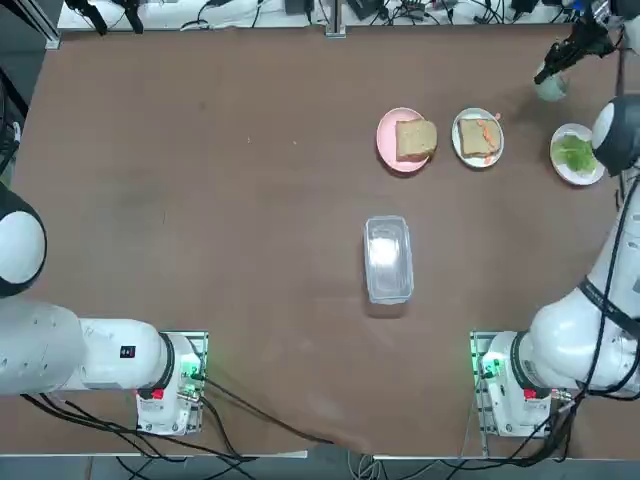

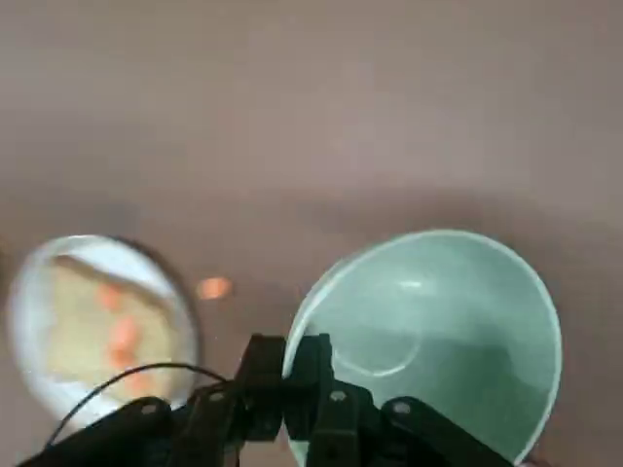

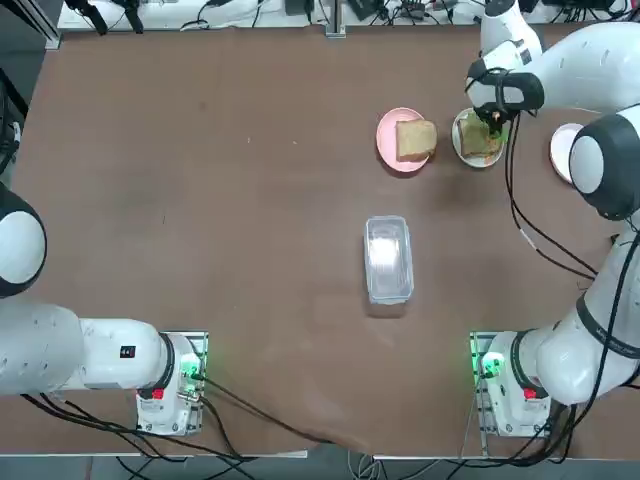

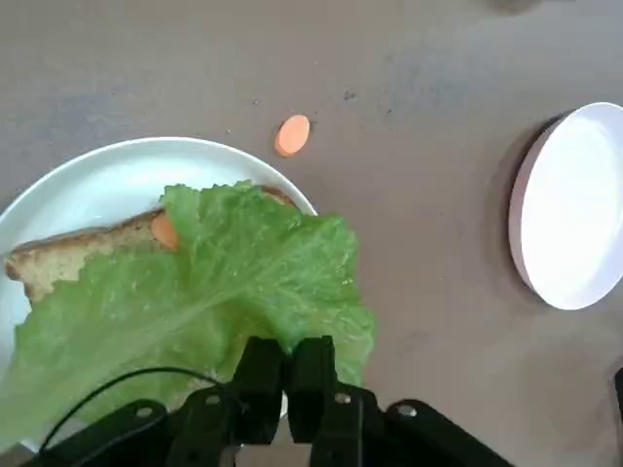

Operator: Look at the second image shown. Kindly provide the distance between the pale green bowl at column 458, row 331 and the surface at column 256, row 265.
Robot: Approximately 16.3 centimeters
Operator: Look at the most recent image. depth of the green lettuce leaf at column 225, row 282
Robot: Approximately 14.3 centimeters
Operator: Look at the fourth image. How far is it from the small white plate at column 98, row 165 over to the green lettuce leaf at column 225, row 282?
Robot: Approximately 9.4 centimeters
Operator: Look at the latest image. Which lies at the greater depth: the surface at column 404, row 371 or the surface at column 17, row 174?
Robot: The surface at column 404, row 371
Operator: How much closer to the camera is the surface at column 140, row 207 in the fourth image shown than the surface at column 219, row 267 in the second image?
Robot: 10.5 centimeters
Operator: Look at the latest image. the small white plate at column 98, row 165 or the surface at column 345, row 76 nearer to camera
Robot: The small white plate at column 98, row 165
